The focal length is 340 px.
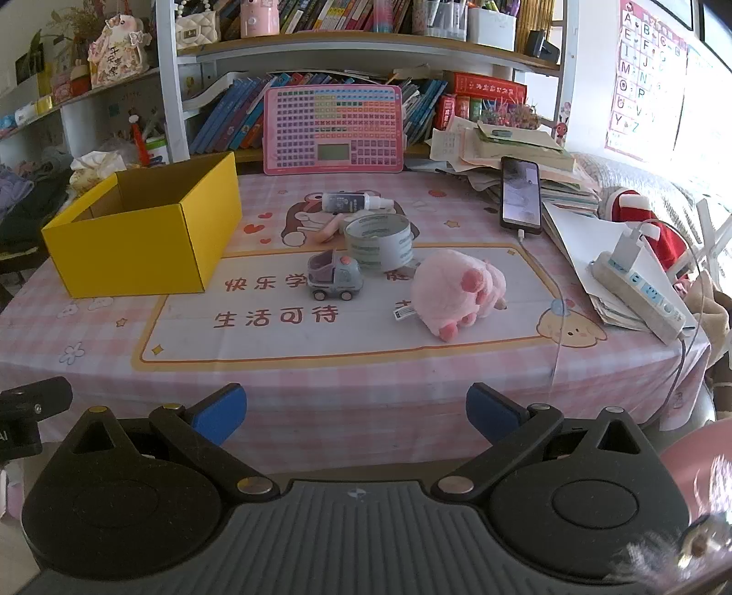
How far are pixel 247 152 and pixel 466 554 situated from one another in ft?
2.886

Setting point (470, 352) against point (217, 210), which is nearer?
point (470, 352)

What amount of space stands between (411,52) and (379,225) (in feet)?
2.215

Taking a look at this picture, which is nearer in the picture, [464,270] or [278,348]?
[464,270]

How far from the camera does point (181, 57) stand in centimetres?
57.2

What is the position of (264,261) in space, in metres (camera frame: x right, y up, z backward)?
(-0.119, 0.058, -0.446)

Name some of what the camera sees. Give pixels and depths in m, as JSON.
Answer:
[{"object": "power strip", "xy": [645, 293], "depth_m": 0.346}, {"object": "phone", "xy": [522, 192], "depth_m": 0.528}, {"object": "small bottle", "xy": [355, 202], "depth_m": 0.545}, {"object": "small grey toy truck", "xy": [335, 277], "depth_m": 0.371}, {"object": "yellow box", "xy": [137, 256], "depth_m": 0.352}, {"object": "pink plush", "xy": [458, 291], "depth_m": 0.304}]

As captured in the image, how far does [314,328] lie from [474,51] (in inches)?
28.58

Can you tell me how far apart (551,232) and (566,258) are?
67 millimetres

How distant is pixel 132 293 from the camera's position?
0.386 m

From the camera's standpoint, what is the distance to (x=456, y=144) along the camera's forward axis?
0.659m

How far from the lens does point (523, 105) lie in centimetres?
70.1

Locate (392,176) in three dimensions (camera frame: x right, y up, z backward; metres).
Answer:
(0.087, 0.283, -0.716)

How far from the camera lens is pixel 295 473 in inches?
15.53

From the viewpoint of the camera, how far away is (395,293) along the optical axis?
1.305 feet

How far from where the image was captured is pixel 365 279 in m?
0.416

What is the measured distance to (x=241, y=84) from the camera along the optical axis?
680mm

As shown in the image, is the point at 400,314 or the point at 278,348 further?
the point at 400,314
